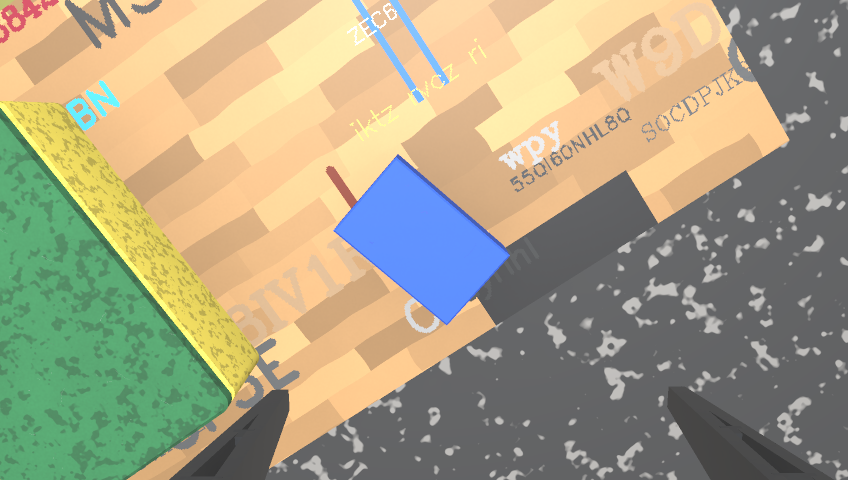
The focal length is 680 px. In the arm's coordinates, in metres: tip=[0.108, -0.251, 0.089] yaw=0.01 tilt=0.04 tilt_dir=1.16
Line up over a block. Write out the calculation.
Block: at (422, 240)
Where the gripper would land: (459, 309)
Error right in the picture ≈ -0.013 m
Error up in the picture ≈ 0.028 m
Picture right, in the arm's axes = (cos(yaw), sin(yaw)) = (cos(0.01), sin(0.01)) = (1.000, 0.010)
Picture up, in the arm's axes = (-sin(yaw), cos(yaw)) = (-0.010, 1.000)
Move = error right × picture right + error up × picture up = -0.013 × (1.000, 0.010) + 0.028 × (-0.010, 1.000) = (-0.013, 0.028) m
New position = tip + move = (0.108, -0.251) + (-0.013, 0.028) = (0.095, -0.223) m
Distance to move = √((-0.013)² + 0.028²) = 0.031 m
Lined up already (within 0.02 m)? 0.031 ≥ 0.02, so no
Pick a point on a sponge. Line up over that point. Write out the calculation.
Sponge: at (96, 315)
Where the gripper would land: (459, 309)
Error right in the picture ≈ -0.104 m
Error up in the picture ≈ 0.012 m
Picture right, in the arm's axes = (cos(yaw), sin(yaw)) = (cos(0.01), sin(0.01)) = (1.000, 0.010)
Picture up, in the arm's axes = (-sin(yaw), cos(yaw)) = (-0.010, 1.000)
Move = error right × picture right + error up × picture up = -0.104 × (1.000, 0.010) + 0.012 × (-0.010, 1.000) = (-0.104, 0.011) m
New position = tip + move = (0.108, -0.251) + (-0.104, 0.011) = (0.004, -0.240) m
Distance to move = √((-0.104)² + 0.011²) = 0.105 m
Lined up already (within 0.02 m)? 0.105 ≥ 0.02, so no
